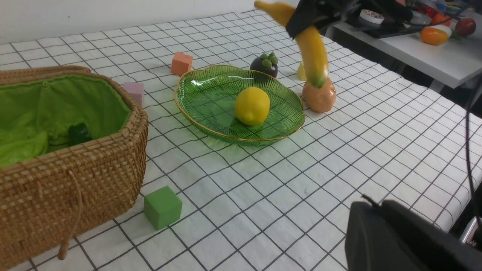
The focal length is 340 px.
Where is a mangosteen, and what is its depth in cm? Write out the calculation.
Pixel: (263, 64)
Edge pixels: (255, 58), (277, 66)
Apparent span = √((277 - 255)² + (66 - 58)²) = 23 px
Real span ≈ 5.3 cm
Depth = focal length × real span / apparent span = 340 × 5.3 / 23 = 78.3 cm
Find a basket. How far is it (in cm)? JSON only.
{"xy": [69, 189], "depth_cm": 35.6}
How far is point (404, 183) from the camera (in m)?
0.63
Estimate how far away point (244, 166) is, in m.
0.57
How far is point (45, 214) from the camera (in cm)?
35.5
